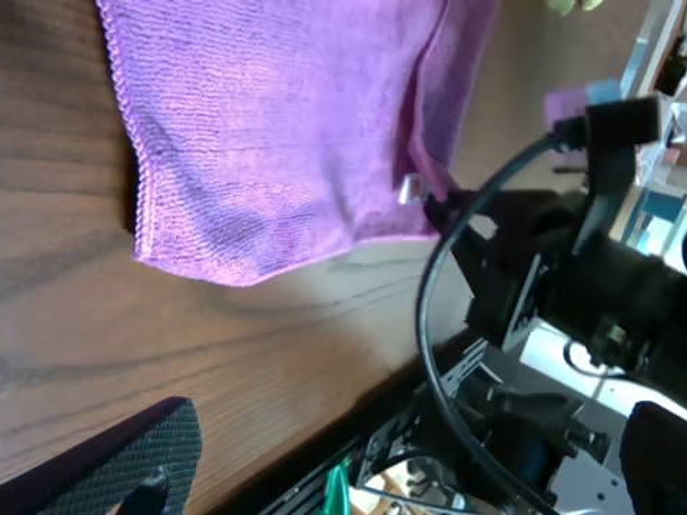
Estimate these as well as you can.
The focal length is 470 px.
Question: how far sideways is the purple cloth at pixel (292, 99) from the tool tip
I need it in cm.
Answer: Left 5.0 cm

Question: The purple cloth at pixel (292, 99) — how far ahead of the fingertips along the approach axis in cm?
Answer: 14.7 cm

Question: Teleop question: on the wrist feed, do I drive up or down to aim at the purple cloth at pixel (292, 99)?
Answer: Up

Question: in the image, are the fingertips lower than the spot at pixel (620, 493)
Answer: No

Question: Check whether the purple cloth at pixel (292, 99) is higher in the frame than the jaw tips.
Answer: Yes

